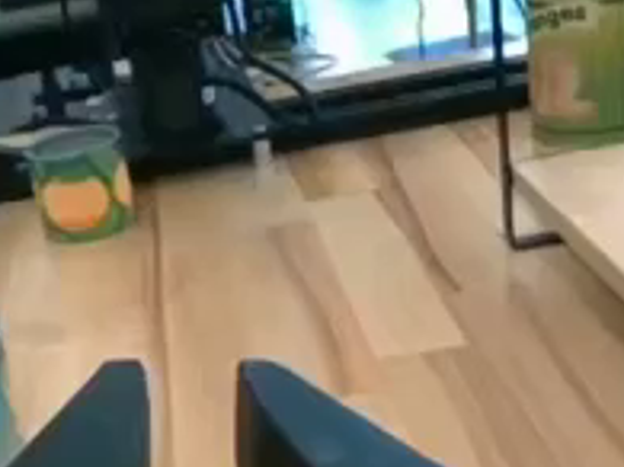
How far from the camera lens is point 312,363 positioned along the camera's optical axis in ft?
1.600

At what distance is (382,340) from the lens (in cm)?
50.1

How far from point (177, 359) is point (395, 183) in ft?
0.752

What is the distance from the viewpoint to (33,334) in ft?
1.790

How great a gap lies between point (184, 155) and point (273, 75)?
135 millimetres

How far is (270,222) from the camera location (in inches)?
25.57

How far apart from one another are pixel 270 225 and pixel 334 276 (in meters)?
0.086

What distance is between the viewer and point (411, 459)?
0.086 metres

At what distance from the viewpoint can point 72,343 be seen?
0.533 meters

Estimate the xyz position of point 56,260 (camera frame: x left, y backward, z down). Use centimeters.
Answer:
(16.0, -63.6, 1.7)

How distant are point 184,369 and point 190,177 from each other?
0.878 ft

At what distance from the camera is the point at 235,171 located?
2.440ft

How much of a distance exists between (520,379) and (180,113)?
37.2 cm

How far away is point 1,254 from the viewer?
0.658m

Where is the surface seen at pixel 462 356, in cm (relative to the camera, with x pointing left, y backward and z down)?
(-6.3, -48.1, 5.4)

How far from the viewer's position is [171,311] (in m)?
0.552

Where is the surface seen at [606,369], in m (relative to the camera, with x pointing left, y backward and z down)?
(-0.116, -0.459, 0.055)
